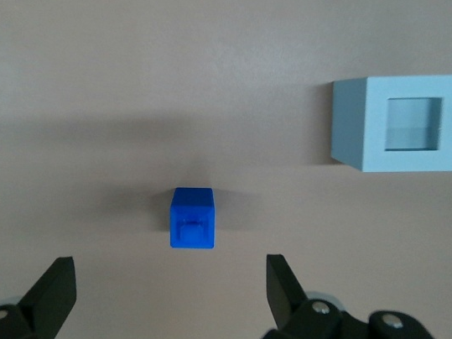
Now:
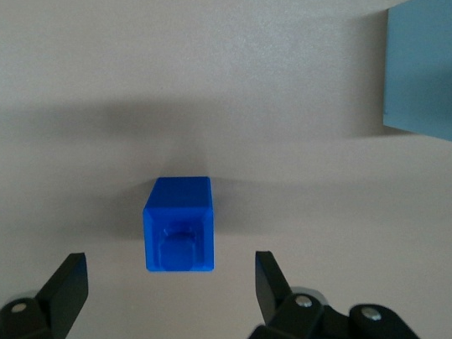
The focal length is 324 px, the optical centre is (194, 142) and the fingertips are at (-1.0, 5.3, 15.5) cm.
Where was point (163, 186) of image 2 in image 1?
[180, 193]
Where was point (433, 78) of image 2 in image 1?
[353, 131]
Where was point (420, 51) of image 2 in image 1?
[348, 113]
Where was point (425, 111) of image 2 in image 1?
[349, 151]
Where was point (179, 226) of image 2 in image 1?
[193, 218]
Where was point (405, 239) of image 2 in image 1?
[346, 237]
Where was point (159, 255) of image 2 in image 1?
[180, 235]
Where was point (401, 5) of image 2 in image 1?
[341, 81]
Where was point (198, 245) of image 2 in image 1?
[204, 230]
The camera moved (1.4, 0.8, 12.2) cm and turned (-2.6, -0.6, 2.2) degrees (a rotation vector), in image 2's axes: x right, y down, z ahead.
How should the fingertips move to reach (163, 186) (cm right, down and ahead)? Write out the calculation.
Match in image 1: (180, 193)
Lens distortion: small
Without the rotation = (180, 193) rotated by (2.6, 0.6, -2.2) degrees = (185, 178)
Disparity in x = 185 − 163 = 22 px
Pixels from centre = 185 − 194 = -9 px
Depth = (focal length × move right − pixels from centre × move ahead) ÷ disparity = (324 × 1.4 − (-9) × 12.2) ÷ 22 = (453.6 − (-109.8)) ÷ 22 = 563.4 ÷ 22 = 25.6 cm
Right of the camera = (x − centre x) × depth ÷ focal length = (163 − 194) × 25.6 ÷ 324 = -2.4 cm
Down from the camera = (y − centre y) × depth ÷ focal length = (186 − 142) × 25.6 ÷ 324 = 3.5 cm
From the fingertips = (right, down, depth) − fingertips = (-2.4, 3.5, 25.6) − (-1.0, 5.3, 15.5) = (-1.4, -1.8, 10.1) cm
If I closed now, would that point be between the fingertips? no
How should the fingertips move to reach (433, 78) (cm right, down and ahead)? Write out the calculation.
Match in image 1: (353, 131)
Lens distortion: small
Without the rotation = (353, 131) rotated by (2.6, 0.6, -2.2) degrees = (357, 110)
Disparity in x = 357 − 433 = -76 px
Pixels from centre = 357 − 194 = 163 px
Depth = (focal length × move right − pixels from centre × move ahead) ÷ disparity = (324 × 1.4 − 163 × 12.2) ÷ (-76) = (453.6 − 1988.6) ÷ (-76) = -1535 ÷ (-76) = 20.2 cm
Right of the camera ≈ 15.1 cm
Down from the camera ≈ -4.1 cm
From the fingertips = (right, down, depth) − fingertips = (15.1, -4.1, 20.2) − (-1.0, 5.3, 15.5) = (16.1, -9.4, 4.7) cm
If I closed now, would that point be between the fingertips? no
